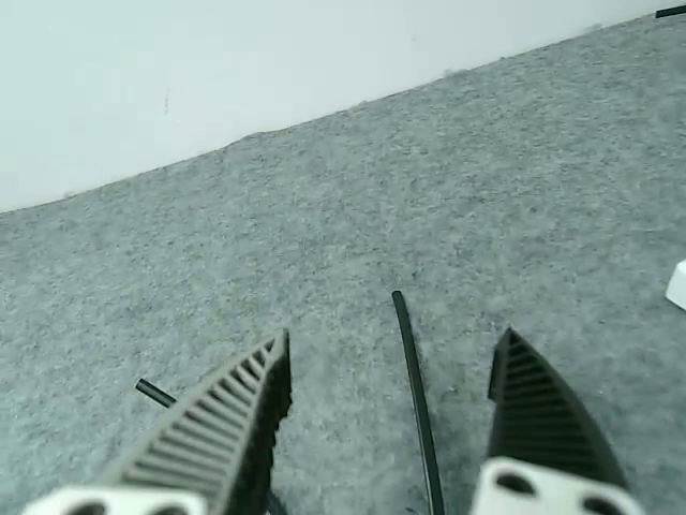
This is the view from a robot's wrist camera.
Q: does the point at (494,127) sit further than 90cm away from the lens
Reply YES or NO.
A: NO
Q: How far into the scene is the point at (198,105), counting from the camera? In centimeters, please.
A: ~43.5cm
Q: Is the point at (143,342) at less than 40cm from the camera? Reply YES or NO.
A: YES
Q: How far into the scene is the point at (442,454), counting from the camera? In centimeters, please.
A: ~19.9cm
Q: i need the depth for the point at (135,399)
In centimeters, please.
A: ~27.0cm
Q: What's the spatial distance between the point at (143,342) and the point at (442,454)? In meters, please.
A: ~0.195m
